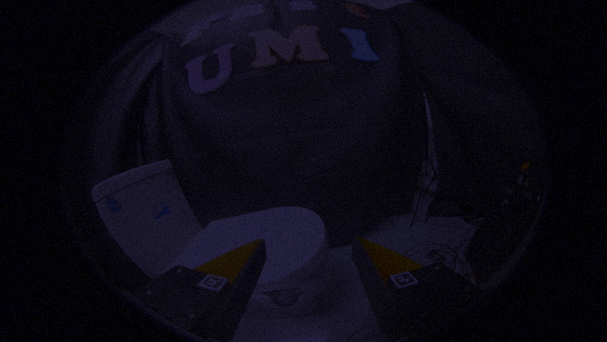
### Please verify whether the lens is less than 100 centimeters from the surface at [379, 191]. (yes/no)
Yes

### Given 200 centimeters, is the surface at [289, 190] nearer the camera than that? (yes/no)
Yes

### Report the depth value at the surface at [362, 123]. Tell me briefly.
The surface at [362, 123] is at a depth of 67.4 centimeters.

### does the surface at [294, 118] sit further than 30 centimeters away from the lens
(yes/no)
Yes

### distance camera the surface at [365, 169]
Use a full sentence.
Measured from the camera, the surface at [365, 169] is 73.0 centimeters away.

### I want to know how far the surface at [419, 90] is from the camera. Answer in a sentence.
The camera's distance to the surface at [419, 90] comes out to 61.7 centimeters.

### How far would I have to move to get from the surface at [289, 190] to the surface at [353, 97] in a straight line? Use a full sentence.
The segment joining the surface at [289, 190] and the surface at [353, 97] has a length of 57.9 centimeters.

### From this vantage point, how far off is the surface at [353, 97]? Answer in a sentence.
The camera's distance to the surface at [353, 97] comes out to 65.4 centimeters.

